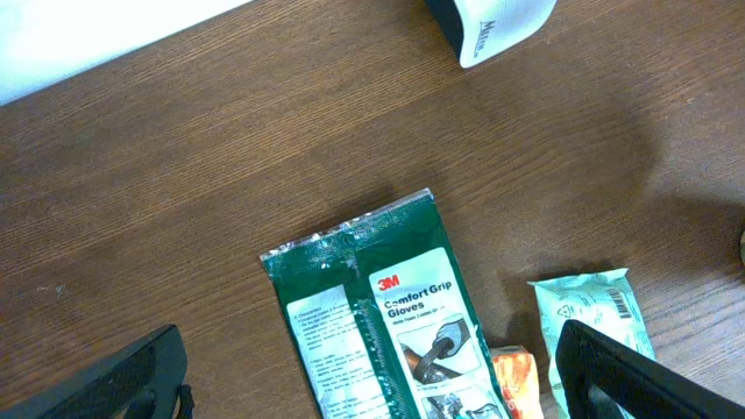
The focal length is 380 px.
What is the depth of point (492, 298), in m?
0.30
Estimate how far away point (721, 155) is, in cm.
31.8
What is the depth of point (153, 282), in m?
0.30
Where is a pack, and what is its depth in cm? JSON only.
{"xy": [384, 325], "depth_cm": 27.3}
